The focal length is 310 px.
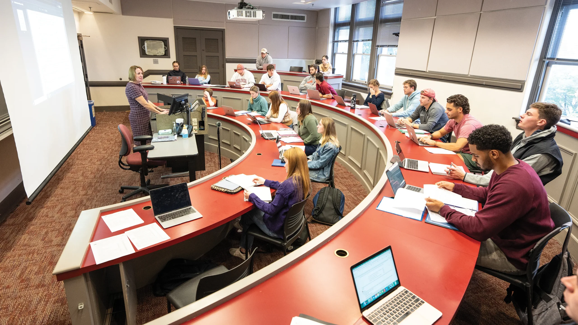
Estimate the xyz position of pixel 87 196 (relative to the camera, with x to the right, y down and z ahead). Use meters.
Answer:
(-2.62, 0.44, 4.07)

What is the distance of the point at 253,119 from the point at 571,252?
4148 millimetres

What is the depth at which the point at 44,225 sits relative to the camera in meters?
3.38

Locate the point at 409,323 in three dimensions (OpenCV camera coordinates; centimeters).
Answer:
(47, 62, 121)

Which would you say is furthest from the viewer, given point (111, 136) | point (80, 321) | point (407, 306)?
point (111, 136)

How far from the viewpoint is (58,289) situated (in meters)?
2.50

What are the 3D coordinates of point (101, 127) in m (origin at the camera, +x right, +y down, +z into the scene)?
(-4.48, -0.84, 7.50)

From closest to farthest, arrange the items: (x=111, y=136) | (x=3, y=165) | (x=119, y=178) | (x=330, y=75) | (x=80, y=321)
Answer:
1. (x=80, y=321)
2. (x=3, y=165)
3. (x=119, y=178)
4. (x=111, y=136)
5. (x=330, y=75)

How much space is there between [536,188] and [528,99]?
3800mm

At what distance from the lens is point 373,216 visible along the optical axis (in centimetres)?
206

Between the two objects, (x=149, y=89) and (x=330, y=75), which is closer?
(x=149, y=89)

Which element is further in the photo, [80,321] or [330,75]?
[330,75]

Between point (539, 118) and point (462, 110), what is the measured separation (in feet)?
2.90

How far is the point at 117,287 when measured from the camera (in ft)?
6.92

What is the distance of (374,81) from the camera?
585cm

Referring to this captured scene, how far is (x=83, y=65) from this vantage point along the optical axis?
810 centimetres

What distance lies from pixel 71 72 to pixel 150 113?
1979 millimetres

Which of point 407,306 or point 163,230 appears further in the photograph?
point 163,230

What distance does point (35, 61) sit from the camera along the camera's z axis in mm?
4102

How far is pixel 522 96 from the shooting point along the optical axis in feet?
15.2

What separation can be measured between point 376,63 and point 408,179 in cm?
675

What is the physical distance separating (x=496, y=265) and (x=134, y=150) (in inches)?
144

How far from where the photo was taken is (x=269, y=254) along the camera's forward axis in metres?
2.94
